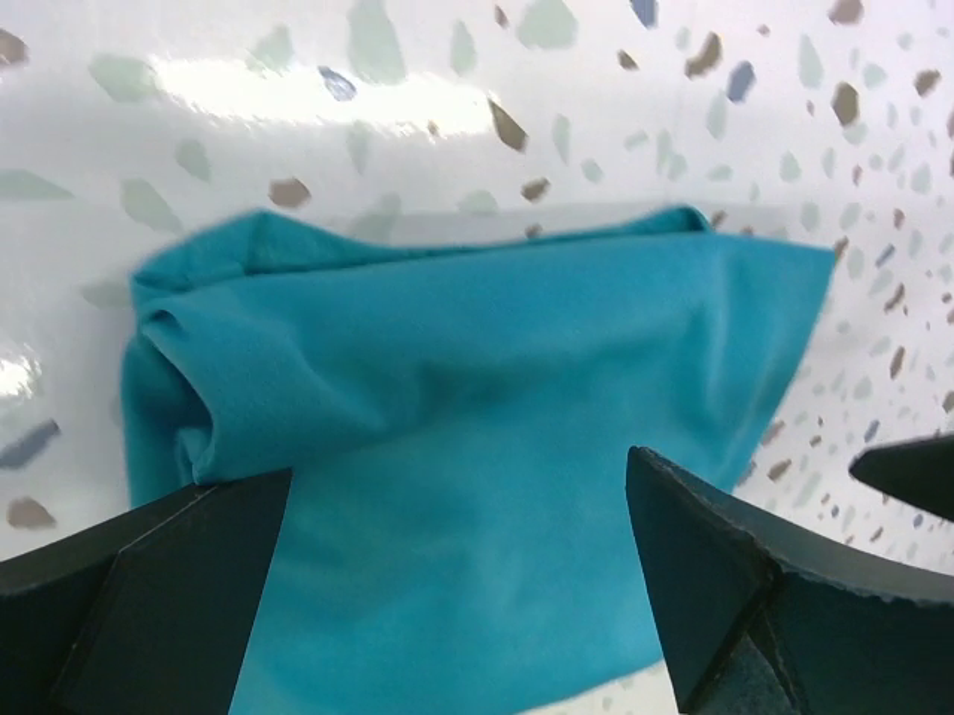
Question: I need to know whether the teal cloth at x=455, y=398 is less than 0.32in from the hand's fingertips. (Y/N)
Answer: N

